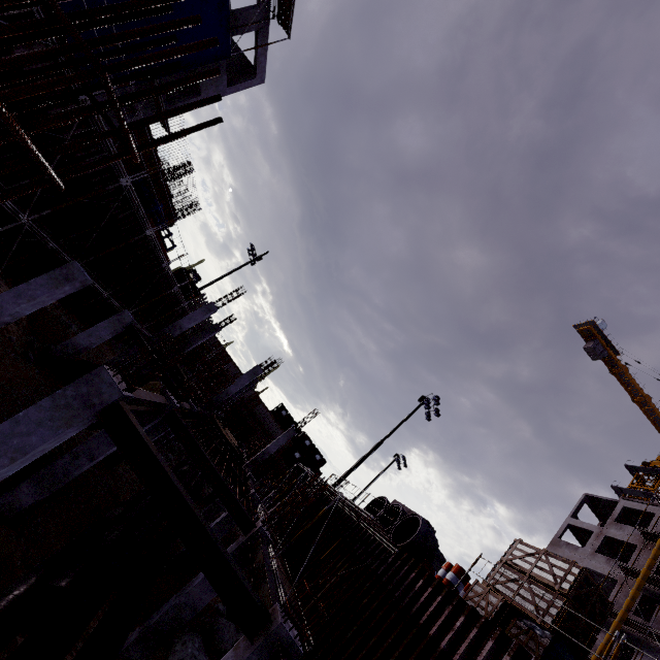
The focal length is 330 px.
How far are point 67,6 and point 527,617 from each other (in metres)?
24.1

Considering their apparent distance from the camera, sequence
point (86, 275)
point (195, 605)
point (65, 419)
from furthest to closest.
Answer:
point (86, 275)
point (195, 605)
point (65, 419)

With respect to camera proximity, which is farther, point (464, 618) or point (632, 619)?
point (632, 619)

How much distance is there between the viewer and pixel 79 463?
9102 millimetres

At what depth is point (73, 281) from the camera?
33.5 feet

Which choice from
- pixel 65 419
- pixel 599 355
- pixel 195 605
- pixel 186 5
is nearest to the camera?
pixel 65 419

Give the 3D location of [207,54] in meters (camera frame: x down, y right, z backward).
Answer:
(-13.79, -6.11, -16.50)

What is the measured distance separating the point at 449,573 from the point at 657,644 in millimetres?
28303

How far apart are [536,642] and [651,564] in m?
30.0

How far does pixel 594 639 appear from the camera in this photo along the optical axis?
802 cm

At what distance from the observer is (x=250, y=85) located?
21922mm

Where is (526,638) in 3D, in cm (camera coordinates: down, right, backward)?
(750, 477, -802)

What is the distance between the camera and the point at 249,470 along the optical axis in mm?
22172

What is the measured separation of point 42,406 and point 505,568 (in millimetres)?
12271

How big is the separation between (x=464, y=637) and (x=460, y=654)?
1.63ft

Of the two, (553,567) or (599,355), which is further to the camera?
(599,355)

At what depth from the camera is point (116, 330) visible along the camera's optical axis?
583 inches

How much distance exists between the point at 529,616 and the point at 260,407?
45690 mm

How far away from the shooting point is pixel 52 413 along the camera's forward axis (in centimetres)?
511

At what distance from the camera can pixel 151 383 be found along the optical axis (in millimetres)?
21203

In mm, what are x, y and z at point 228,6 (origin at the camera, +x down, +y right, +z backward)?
(-14948, -4697, -15258)

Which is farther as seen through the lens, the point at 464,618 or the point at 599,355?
the point at 599,355

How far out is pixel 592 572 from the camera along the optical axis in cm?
3231
